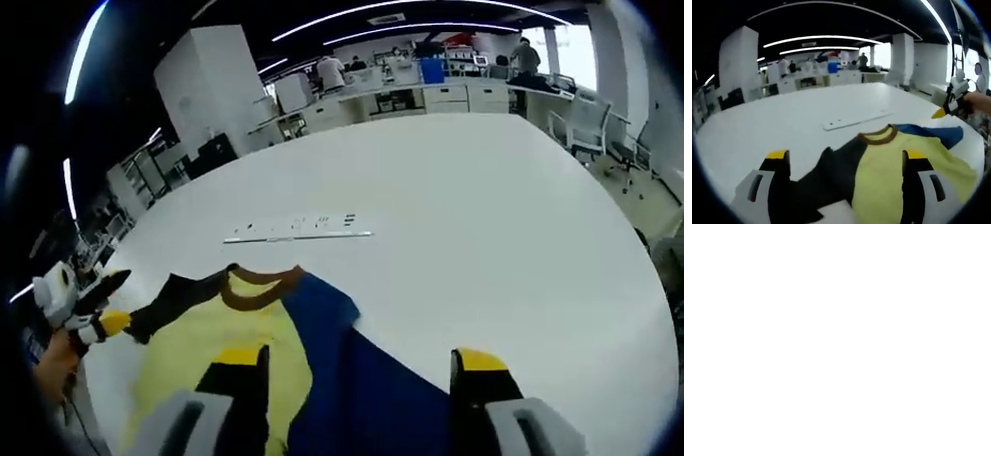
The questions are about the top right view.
Is it the thin white strip near 855,119 or the shirt near 888,163 that's closer to the camera?
shirt

Which is closer to where the photo was taken from, the white counter near 785,121 or the spot at 796,50?
white counter near 785,121

Estimate the distance between the camera and the spot at 873,88. Answer in centimetres. Round it.
80

What's the 3D distance the shirt near 888,163 to the thin white strip near 855,119 in centimetres? Round it.
21

What's the depth to the spot at 914,103 in centimetres? Round it.
51

